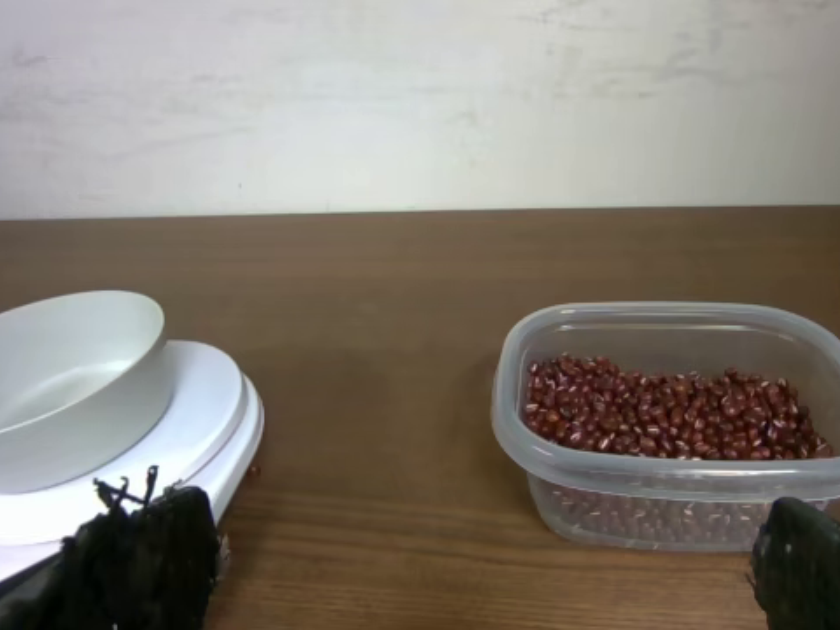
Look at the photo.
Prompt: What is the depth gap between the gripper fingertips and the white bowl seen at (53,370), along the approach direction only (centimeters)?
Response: 20.7 centimeters

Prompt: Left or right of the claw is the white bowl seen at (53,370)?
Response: Left

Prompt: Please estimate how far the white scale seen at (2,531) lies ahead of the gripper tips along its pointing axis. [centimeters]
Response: 11.2 centimeters

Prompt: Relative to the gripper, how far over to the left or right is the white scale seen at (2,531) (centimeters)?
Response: 21.7 centimeters left

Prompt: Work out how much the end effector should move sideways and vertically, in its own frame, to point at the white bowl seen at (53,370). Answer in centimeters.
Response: 25.5 centimeters left, then 9.3 centimeters down

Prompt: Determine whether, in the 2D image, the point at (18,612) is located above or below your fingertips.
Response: Below

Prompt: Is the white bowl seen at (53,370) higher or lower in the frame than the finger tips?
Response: Higher

